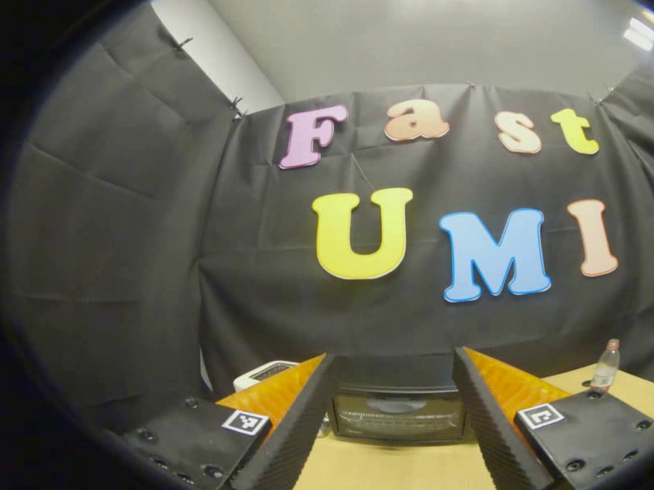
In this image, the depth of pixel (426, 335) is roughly 71.7 cm.
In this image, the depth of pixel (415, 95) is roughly 99.4 cm.
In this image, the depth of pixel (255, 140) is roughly 118.6 cm.
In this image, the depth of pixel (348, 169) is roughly 96.5 cm.
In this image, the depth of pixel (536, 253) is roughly 63.3 cm.
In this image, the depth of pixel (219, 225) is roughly 102.9 cm.
